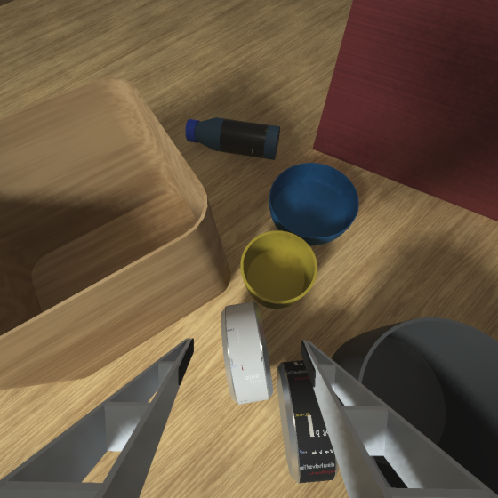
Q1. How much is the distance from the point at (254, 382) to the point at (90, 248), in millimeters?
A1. approx. 264 millimeters

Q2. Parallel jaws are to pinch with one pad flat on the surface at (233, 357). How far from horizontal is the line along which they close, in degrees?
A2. approx. 82 deg

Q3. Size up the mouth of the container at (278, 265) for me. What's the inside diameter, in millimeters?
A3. approx. 72 millimeters

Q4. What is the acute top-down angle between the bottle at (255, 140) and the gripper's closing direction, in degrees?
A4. approx. 11 deg

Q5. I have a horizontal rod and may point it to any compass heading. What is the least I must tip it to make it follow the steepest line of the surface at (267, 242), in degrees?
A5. approx. 86 deg

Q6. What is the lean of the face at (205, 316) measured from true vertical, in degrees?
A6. approx. 90 deg

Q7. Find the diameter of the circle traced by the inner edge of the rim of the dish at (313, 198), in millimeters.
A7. approx. 104 millimeters

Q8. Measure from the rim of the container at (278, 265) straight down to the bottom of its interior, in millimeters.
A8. approx. 43 millimeters

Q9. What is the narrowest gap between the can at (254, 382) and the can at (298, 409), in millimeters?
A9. approx. 7 millimeters

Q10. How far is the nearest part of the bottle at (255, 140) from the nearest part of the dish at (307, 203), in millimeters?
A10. approx. 35 millimeters

